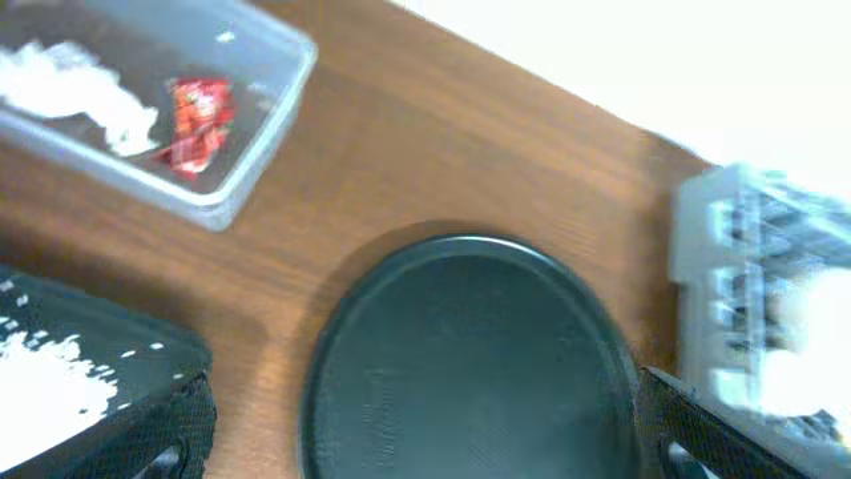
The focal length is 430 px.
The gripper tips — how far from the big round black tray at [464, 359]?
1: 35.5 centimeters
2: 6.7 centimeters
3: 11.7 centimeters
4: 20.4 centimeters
1
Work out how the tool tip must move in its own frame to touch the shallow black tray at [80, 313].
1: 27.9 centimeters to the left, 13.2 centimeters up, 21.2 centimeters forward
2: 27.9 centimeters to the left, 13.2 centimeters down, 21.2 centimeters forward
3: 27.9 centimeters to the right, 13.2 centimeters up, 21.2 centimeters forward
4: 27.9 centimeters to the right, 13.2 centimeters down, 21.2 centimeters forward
2
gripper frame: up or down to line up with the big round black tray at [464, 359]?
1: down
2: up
1
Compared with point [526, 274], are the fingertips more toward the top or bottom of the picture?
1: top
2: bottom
2
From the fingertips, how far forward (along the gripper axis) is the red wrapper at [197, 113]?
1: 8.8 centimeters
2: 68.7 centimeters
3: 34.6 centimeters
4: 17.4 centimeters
3
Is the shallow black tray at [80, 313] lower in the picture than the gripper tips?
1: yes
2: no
2
